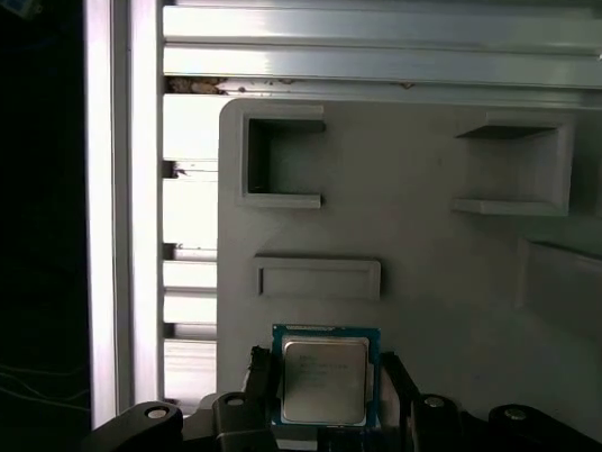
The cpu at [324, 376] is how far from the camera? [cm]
15.5
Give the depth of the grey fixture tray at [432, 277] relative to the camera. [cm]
20.9
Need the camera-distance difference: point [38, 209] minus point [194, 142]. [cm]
85.6
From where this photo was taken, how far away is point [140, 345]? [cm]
22.5
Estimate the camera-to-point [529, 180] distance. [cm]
18.5
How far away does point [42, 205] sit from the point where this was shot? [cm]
106.9
